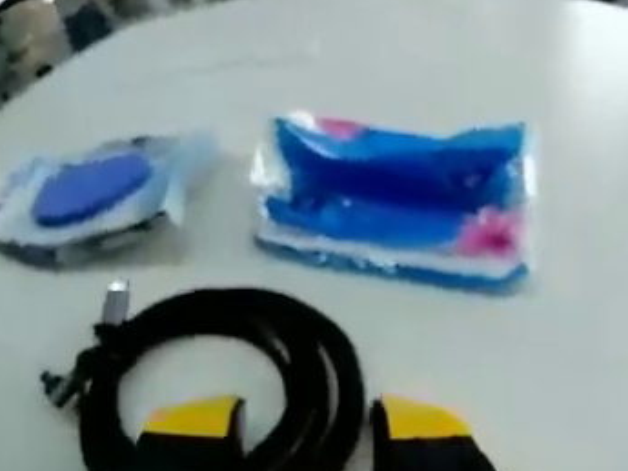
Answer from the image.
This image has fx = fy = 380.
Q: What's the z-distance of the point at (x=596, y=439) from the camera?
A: 95 millimeters.
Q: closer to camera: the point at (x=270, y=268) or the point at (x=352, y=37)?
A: The point at (x=270, y=268).
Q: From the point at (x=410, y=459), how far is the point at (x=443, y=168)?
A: 132 millimeters.
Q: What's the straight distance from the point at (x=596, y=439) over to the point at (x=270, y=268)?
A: 157 millimeters.
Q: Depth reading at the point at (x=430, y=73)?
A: 324 millimeters.
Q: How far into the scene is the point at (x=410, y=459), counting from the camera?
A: 77 millimeters.
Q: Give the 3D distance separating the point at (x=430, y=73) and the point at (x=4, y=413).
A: 402 millimeters.
